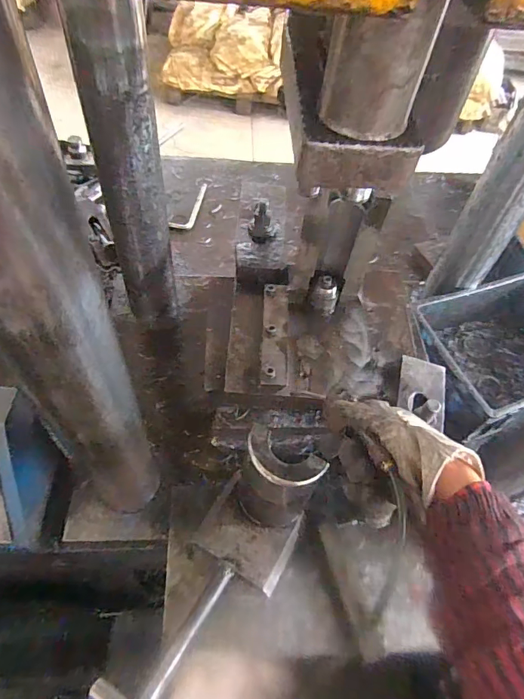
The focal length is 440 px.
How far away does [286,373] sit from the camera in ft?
2.182

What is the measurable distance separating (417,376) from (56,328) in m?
0.521

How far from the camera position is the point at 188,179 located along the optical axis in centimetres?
151.7

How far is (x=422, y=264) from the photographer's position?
4.444 ft

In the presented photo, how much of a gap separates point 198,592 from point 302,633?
0.169 metres

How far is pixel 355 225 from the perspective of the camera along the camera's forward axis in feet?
2.210

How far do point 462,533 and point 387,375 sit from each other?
350mm

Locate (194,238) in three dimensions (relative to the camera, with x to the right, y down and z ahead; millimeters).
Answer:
(-199, -329, 1313)

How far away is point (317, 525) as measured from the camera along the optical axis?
28.76 inches

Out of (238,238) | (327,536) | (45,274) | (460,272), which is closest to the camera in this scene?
(45,274)

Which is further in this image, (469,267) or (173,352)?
(173,352)

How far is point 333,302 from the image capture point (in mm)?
764

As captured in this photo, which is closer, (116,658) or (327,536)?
(327,536)

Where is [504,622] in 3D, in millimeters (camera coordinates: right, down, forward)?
(183, 206, 334)

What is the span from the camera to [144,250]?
2.757 feet

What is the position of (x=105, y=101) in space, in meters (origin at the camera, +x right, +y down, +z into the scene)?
(-0.221, -0.350, 0.625)

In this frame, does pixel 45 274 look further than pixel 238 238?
No

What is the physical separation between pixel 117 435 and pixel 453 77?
535mm

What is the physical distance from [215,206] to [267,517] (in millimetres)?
978

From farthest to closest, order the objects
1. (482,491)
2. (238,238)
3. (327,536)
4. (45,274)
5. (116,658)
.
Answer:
(116,658) → (238,238) → (327,536) → (482,491) → (45,274)

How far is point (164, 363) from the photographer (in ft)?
3.329

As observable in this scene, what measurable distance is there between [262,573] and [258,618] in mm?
63

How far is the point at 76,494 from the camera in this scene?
2.414 feet
